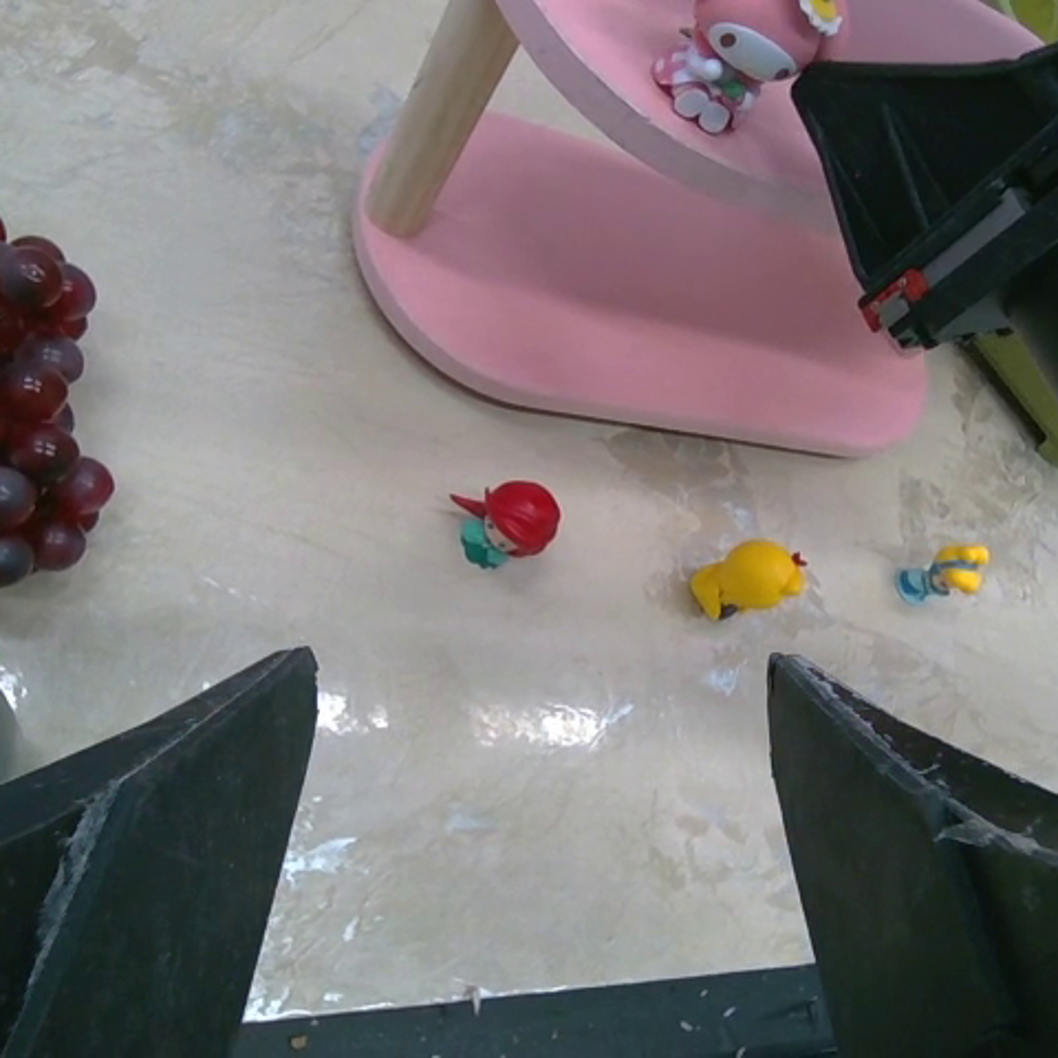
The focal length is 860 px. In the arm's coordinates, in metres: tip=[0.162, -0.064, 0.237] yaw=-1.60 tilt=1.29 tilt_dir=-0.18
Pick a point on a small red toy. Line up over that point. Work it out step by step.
Small red toy: pixel (514, 523)
Going straight down, the gripper lands at: (286, 809)
Gap right in the picture ≈ 0.074 m
Gap up in the picture ≈ 0.119 m
Picture right, in the arm's axes = (cos(yaw), sin(yaw)) = (cos(-1.60), sin(-1.60)) = (-0.029, -1.000)
Picture up, in the arm's axes = (-sin(yaw), cos(yaw)) = (1.000, -0.029)
Move = gap right · picture right + gap up · picture up = 0.074 · (-0.029, -1.000) + 0.119 · (1.000, -0.029) = (0.117, -0.077) m
Target = tip + move = (0.162, -0.064) + (0.117, -0.077) = (0.279, -0.141) m
Distance to move = √(0.117² + (-0.077)²) = 0.140 m
Lined up already (within 0.02 m)? 0.140 ≥ 0.02, so no
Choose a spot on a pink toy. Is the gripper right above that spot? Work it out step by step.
Pink toy: pixel (739, 45)
Going straight down, the gripper lands at: (286, 809)
Gap right in the picture ≈ 0.064 m
Gap up in the picture ≈ 0.201 m
Picture right, in the arm's axes = (cos(yaw), sin(yaw)) = (cos(-1.60), sin(-1.60)) = (-0.029, -1.000)
Picture up, in the arm's axes = (-sin(yaw), cos(yaw)) = (1.000, -0.029)
Move = gap right · picture right + gap up · picture up = 0.064 · (-0.029, -1.000) + 0.201 · (1.000, -0.029) = (0.199, -0.070) m
Target = tip + move = (0.162, -0.064) + (0.199, -0.070) = (0.361, -0.134) m
Distance to move = √(0.199² + (-0.070)²) = 0.211 m
Lined up (within 0.02 m)? 0.211 ≥ 0.02, so no
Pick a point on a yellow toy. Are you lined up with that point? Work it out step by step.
Yellow toy: pixel (759, 571)
Going straight down, the gripper lands at: (286, 809)
Gap right in the picture ≈ 0.203 m
Gap up in the picture ≈ 0.117 m
Picture right, in the arm's axes = (cos(yaw), sin(yaw)) = (cos(-1.60), sin(-1.60)) = (-0.029, -1.000)
Picture up, in the arm's axes = (-sin(yaw), cos(yaw)) = (1.000, -0.029)
Move = gap right · picture right + gap up · picture up = 0.203 · (-0.029, -1.000) + 0.117 · (1.000, -0.029) = (0.111, -0.206) m
Target = tip + move = (0.162, -0.064) + (0.111, -0.206) = (0.273, -0.270) m
Distance to move = √(0.111² + (-0.206)²) = 0.234 m
Lined up (within 0.02 m)? 0.234 ≥ 0.02, so no
